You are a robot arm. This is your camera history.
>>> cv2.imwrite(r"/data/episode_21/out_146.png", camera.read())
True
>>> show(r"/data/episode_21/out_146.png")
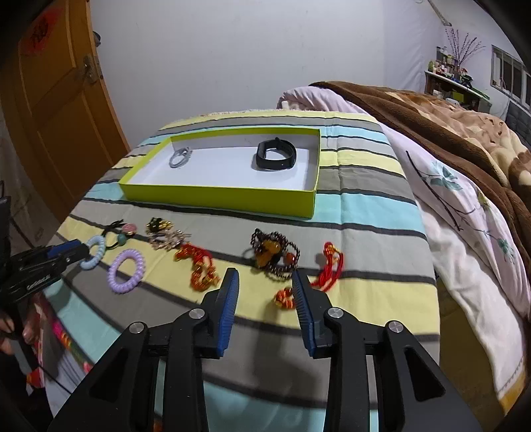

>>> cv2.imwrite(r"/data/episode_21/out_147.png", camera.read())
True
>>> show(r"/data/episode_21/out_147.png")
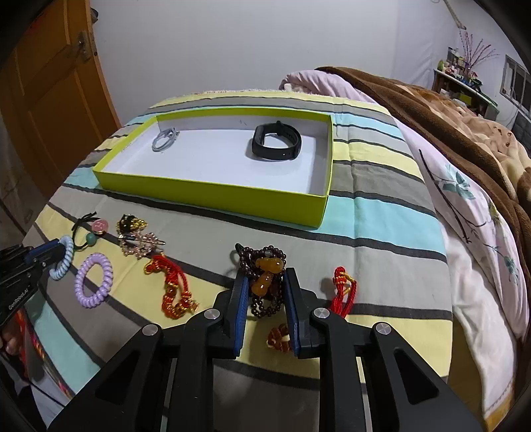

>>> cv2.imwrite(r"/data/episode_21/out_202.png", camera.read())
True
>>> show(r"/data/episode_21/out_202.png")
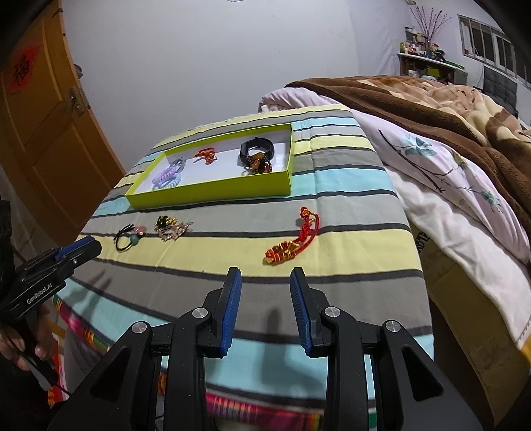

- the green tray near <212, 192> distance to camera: 255 mm
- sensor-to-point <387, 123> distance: 403 mm
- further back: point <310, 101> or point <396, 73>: point <396, 73>
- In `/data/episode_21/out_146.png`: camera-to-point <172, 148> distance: 354 mm
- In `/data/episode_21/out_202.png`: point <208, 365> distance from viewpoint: 125 mm
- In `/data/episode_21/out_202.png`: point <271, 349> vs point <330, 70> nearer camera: point <271, 349>
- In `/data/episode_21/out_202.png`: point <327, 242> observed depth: 182 mm
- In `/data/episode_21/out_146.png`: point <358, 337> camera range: 60 mm
